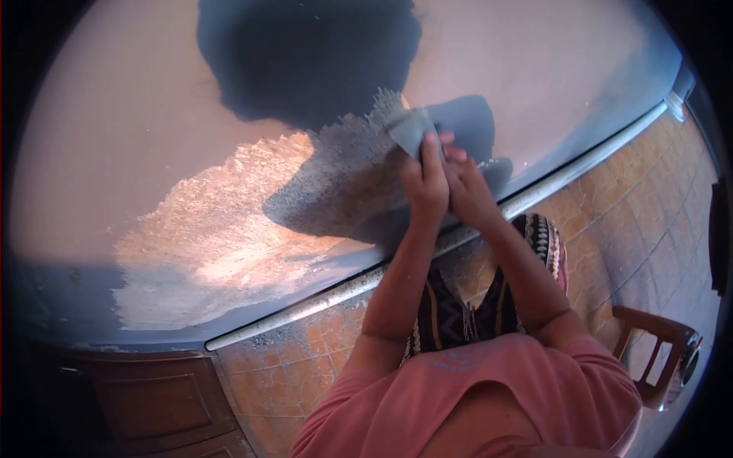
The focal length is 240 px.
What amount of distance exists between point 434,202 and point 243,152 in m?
0.230

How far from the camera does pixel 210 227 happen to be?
300 millimetres

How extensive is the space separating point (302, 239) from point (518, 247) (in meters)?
0.390

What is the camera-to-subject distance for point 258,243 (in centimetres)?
40.3

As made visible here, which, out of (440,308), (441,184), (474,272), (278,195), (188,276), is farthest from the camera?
(474,272)

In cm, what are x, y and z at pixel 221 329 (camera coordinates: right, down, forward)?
(-70.6, 44.4, 89.2)

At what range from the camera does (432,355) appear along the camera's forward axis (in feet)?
0.987

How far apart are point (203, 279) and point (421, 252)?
47.2cm

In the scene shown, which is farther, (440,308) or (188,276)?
(440,308)

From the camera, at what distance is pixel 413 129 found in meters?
0.271

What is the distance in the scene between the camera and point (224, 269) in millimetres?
435

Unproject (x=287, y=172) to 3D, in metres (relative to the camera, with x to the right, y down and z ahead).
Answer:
(-0.105, -0.082, 0.280)

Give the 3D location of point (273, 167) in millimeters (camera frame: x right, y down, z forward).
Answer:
(-117, -84, 261)

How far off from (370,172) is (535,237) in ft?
1.030

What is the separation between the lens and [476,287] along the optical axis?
2.453ft

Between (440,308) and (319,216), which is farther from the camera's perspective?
(440,308)

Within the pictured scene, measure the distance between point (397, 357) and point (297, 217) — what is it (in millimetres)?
287

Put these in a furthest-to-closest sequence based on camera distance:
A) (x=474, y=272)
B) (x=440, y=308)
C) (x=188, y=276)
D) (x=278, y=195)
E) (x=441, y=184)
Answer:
(x=474, y=272) > (x=440, y=308) > (x=188, y=276) > (x=278, y=195) > (x=441, y=184)

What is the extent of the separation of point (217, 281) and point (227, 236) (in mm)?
208

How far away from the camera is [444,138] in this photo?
0.275 m

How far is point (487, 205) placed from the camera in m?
0.272

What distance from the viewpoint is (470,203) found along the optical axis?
0.893ft
